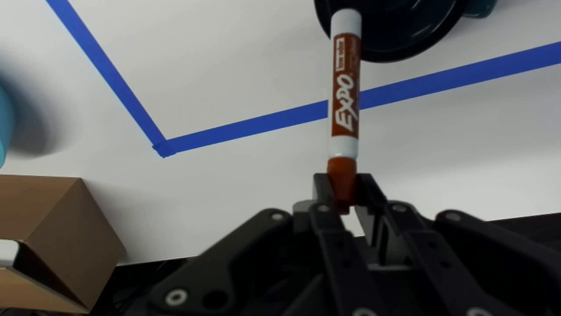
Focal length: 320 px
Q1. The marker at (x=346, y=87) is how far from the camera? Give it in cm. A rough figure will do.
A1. Somewhere near 18 centimetres.

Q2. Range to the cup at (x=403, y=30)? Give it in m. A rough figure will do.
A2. Roughly 0.24 metres from the viewpoint.

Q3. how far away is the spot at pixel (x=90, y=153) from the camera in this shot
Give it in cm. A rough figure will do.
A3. The spot at pixel (x=90, y=153) sits about 47 centimetres away.

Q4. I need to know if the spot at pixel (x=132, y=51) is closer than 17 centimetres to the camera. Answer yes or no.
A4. no

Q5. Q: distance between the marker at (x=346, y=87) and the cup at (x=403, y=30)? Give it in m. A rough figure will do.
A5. ~0.09 metres

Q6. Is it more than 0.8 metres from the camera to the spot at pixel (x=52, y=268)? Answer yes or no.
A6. no

